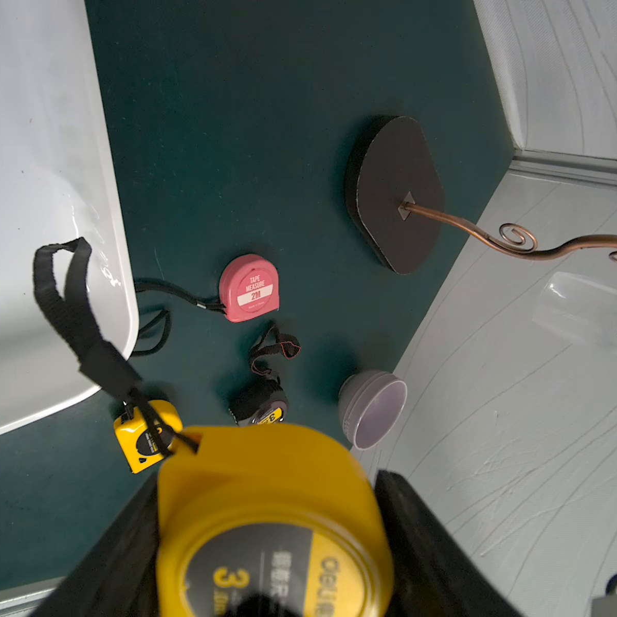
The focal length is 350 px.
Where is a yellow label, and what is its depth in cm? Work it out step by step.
Location: (333, 592)
Edges: (308, 574), (363, 580)
Size in pixels = √((363 - 308)² + (580 - 574)²) = 55 px
Physical size ≈ 1.1 cm
Depth = focal length × physical size / size in pixels = 350 × 1.1 / 55 = 7.0 cm
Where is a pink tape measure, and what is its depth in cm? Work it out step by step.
Location: (248, 281)
Edges: (239, 257), (258, 316)
Size in pixels = √((258 - 239)² + (316 - 257)²) = 62 px
Physical size ≈ 5.7 cm
Depth = focal length × physical size / size in pixels = 350 × 5.7 / 62 = 32.2 cm
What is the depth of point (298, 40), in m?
0.277
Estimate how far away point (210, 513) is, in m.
0.067
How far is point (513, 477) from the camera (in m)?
0.524
